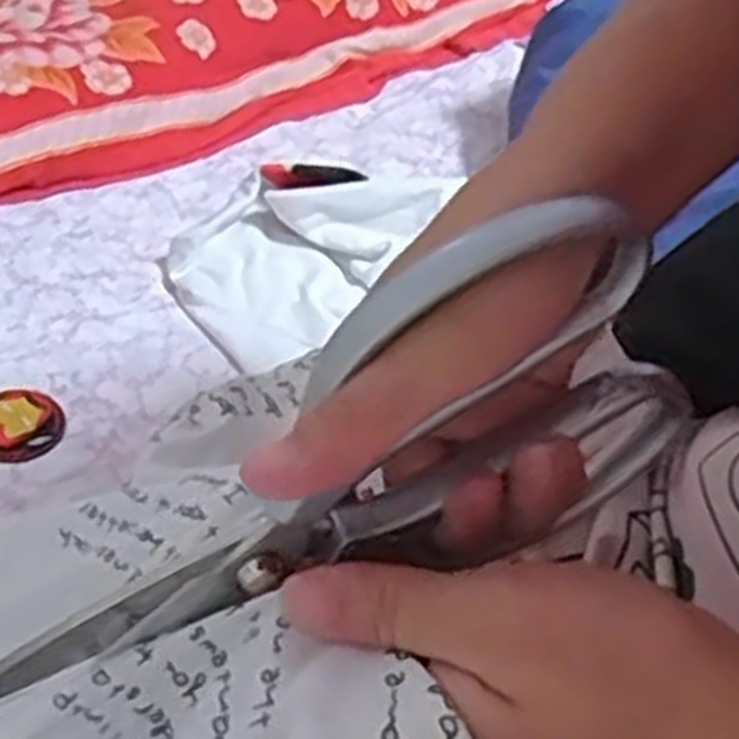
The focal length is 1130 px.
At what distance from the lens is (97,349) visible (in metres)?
0.603

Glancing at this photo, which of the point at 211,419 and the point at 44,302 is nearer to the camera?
the point at 211,419

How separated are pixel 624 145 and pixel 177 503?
16.1 cm

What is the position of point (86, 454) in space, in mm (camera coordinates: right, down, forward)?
(-135, 41, 533)

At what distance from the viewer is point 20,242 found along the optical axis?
0.669 m

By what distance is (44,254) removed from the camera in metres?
0.666

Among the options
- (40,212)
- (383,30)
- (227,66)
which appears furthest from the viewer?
(383,30)

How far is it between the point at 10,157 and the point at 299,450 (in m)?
0.520

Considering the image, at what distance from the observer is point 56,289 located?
25.24 inches

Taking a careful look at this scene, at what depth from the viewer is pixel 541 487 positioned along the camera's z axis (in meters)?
0.291

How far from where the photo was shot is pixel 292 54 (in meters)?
0.876

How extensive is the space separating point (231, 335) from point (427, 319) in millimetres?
388

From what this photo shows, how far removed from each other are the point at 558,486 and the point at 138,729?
125mm

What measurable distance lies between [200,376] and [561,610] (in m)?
0.363

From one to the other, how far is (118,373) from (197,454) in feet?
0.726

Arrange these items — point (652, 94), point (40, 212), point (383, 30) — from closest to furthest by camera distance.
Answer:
point (652, 94)
point (40, 212)
point (383, 30)

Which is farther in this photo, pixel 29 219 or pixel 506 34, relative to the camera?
pixel 506 34

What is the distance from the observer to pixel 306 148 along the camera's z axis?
0.806m

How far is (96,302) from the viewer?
637 millimetres

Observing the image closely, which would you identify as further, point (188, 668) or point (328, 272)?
point (328, 272)

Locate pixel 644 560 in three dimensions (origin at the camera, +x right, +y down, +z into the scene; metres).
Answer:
(0.090, 0.063, 0.381)

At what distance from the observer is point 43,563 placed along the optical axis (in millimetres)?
349

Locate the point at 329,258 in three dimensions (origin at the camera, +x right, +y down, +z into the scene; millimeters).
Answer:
(-25, -68, 689)
